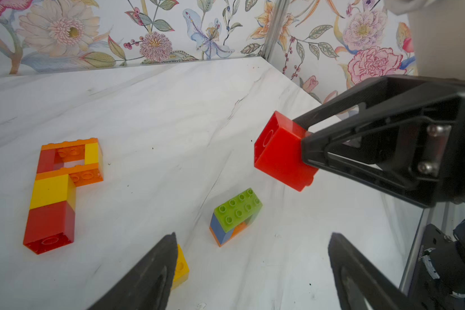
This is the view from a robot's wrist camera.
(1) Which sits closer to the camera, the lime green lego brick near (244, 205) or the red lego brick near (277, 145), in this frame? Reply in plain English.
Solution: Pretty sure it's the red lego brick.
(2) So how long's the lime green lego brick near (244, 205)? Reply in plain English.
Solution: Looks like 0.061 m.
